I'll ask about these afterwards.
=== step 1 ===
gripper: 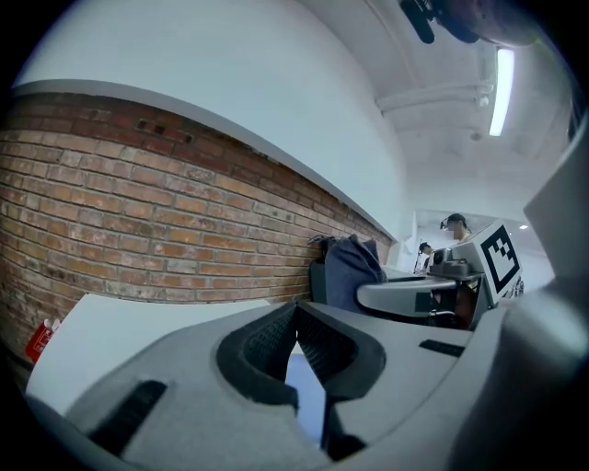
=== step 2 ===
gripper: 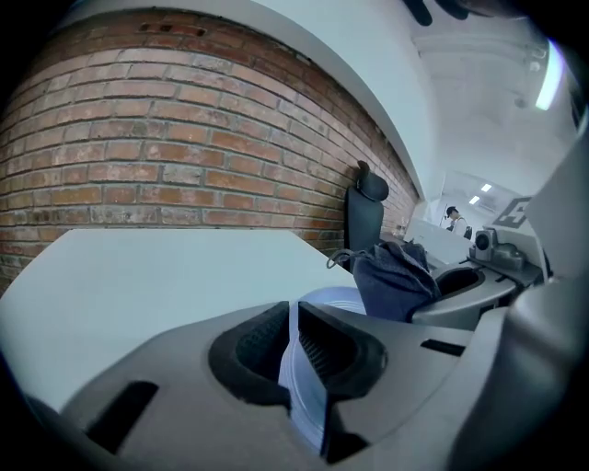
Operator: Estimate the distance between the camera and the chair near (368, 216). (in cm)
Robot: 69.1 cm
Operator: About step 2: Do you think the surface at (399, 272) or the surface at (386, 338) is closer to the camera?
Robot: The surface at (386, 338)
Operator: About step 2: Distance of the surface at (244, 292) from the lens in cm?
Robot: 22.5 cm
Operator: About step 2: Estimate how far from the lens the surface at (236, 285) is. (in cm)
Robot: 23.5 cm
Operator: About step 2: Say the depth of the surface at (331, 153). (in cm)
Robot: 57.1 cm
